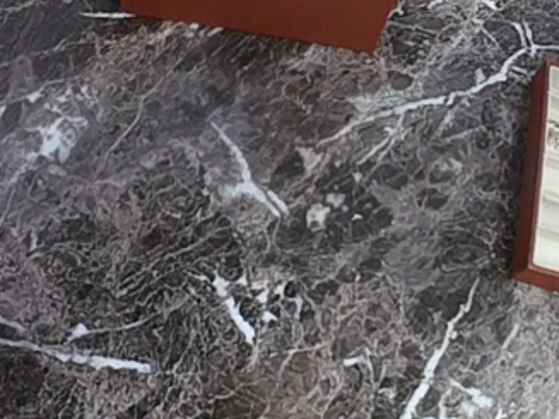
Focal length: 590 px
Question: Please report the distance between the lens and the surface at (x=209, y=346). (in metres) Use a full sentence.
Answer: Looking through the camera, the surface at (x=209, y=346) is about 0.295 meters away.

Question: Depth comparison between the surface at (x=200, y=110) and the surface at (x=488, y=411): which is farther? Use a full sentence.
Answer: In terms of distance to the camera, between the surface at (x=200, y=110) and the surface at (x=488, y=411) the larger belongs to the surface at (x=200, y=110).

Question: Estimate how far from the lens the surface at (x=481, y=185) is. (in metres) Use a full sentence.
Answer: From where the picture was taken, the surface at (x=481, y=185) is about 0.345 meters away.

Question: What's the depth to the surface at (x=134, y=50) (metres)? Use a full sentence.
Answer: The surface at (x=134, y=50) sits 0.357 meters from the camera.

Question: How far is the surface at (x=407, y=129) from me, looking through this camera (metres)? Use a full sentence.
Answer: From the lens, the surface at (x=407, y=129) is about 0.355 meters away.

Question: If I'm looking through this camera, how far away is the surface at (x=356, y=120) (metres)? Use a full sentence.
Answer: Seen from the camera, the surface at (x=356, y=120) lies at a depth of 0.354 meters.

